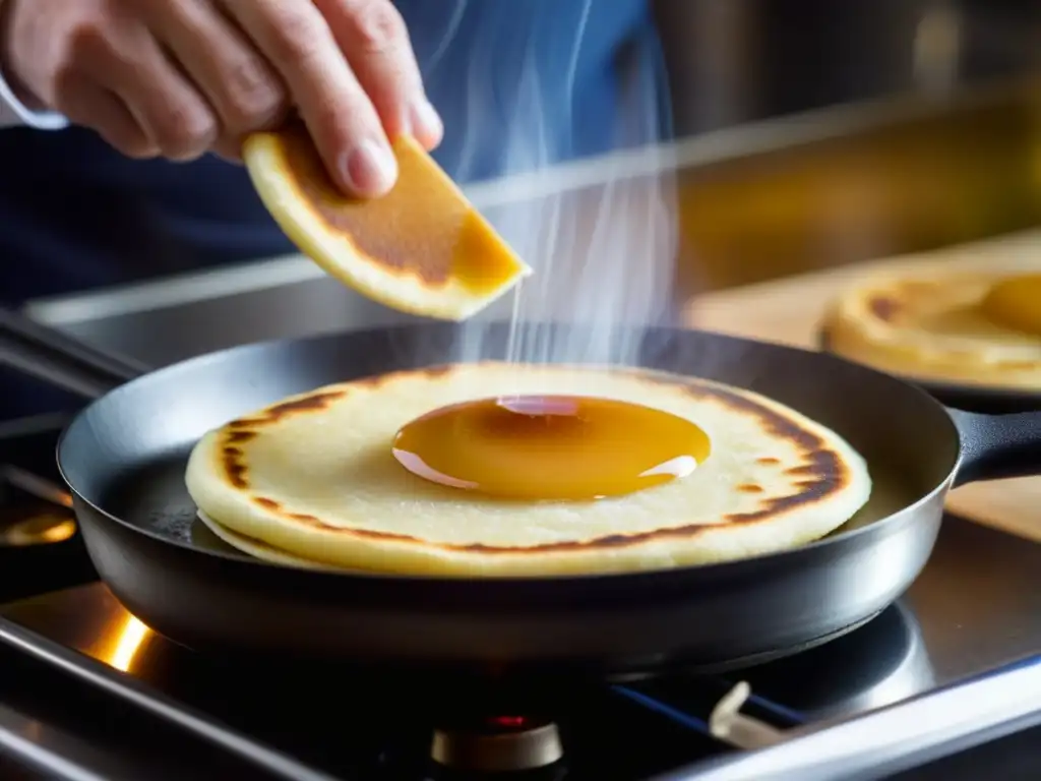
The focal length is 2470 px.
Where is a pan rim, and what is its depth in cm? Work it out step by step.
Pixel: (511, 583)
Endpoints: (61, 477), (955, 477)
Size in pixels = 955 - 61 = 894 px
Real size: about 24.0 cm
Distance = focal length * real size / size in pixels = 2470 * 24.0 / 894 = 66.3 cm
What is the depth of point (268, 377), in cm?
89.9
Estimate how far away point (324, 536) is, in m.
0.709
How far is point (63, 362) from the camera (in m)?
0.878
